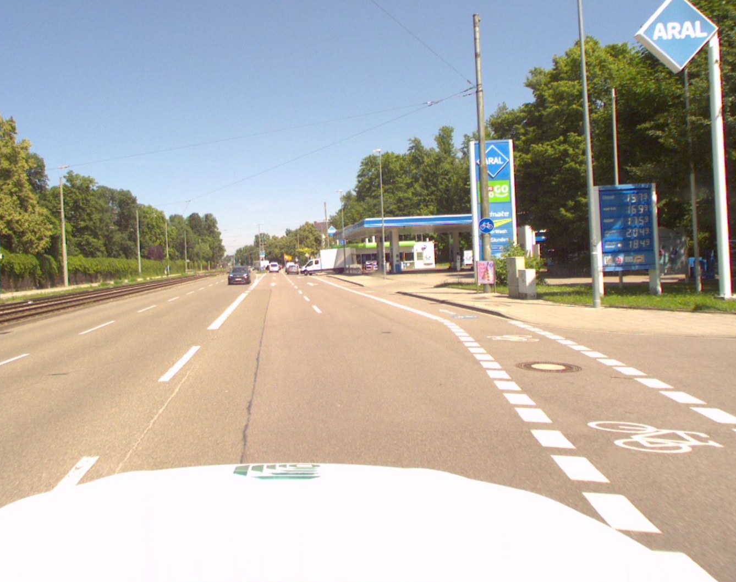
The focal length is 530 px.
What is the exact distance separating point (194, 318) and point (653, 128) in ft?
62.3

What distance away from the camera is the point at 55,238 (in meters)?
44.9

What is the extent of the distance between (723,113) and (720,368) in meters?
12.2

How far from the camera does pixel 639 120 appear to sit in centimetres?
2192

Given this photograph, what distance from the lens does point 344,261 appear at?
72261mm

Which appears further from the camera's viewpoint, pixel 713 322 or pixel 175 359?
pixel 713 322

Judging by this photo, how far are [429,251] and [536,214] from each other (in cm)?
4221

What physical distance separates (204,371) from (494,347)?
5241mm

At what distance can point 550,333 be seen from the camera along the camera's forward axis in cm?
1201

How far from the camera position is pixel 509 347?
9655mm

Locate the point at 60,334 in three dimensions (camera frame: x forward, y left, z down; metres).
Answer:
(11.82, 7.46, 1.07)

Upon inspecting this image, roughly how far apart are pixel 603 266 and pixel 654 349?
8426 mm

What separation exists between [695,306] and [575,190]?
24357mm

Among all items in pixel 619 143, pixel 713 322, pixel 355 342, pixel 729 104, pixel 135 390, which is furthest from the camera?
pixel 619 143

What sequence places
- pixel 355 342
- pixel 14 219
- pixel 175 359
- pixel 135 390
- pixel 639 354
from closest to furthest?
1. pixel 135 390
2. pixel 175 359
3. pixel 639 354
4. pixel 355 342
5. pixel 14 219

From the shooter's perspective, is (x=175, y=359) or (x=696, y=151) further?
(x=696, y=151)

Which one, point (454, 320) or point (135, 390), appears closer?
point (135, 390)

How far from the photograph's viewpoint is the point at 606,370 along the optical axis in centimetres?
807

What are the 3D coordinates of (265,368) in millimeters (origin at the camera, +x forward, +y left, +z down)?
(7460, 1506, 1072)

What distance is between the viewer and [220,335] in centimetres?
1110

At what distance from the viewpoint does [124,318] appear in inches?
604

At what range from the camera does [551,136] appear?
127 ft

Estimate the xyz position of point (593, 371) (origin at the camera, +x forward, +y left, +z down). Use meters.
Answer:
(7.90, -2.88, 1.04)
